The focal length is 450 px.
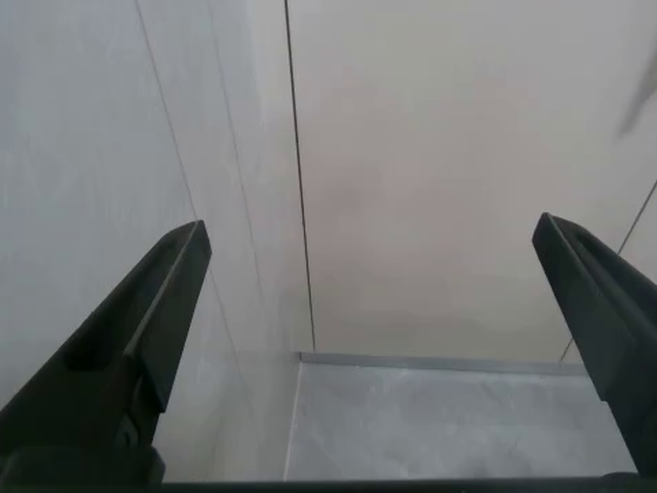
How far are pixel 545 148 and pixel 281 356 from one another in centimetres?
42.6

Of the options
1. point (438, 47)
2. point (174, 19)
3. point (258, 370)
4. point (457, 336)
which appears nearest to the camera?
point (174, 19)

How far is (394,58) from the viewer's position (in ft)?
1.33

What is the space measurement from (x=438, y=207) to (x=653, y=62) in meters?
0.24

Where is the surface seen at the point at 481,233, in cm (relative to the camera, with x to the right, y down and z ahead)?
(18.9, -1.6, 54.6)

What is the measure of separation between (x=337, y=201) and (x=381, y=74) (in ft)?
0.52

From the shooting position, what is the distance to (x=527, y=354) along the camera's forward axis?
2.317 feet

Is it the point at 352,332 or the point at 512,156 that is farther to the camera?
the point at 352,332

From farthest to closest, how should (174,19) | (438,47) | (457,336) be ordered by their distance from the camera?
(457,336) → (438,47) → (174,19)

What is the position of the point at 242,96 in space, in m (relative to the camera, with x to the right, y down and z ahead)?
(-0.073, -0.127, 0.380)

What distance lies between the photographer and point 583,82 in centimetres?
41.3

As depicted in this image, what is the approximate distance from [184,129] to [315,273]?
36.2cm

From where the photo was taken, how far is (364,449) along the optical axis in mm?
723

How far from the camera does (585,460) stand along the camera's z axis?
696 mm

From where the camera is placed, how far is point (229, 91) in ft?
1.13

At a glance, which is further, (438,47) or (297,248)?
(297,248)

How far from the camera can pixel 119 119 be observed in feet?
0.69

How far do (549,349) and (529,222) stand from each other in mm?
280

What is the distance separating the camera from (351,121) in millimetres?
453

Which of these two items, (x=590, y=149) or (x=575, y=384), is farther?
(x=575, y=384)

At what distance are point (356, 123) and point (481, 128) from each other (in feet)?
0.42

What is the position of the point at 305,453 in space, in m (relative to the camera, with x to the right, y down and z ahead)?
(-0.037, 0.339, 0.720)

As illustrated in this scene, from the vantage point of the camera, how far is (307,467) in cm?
70.3
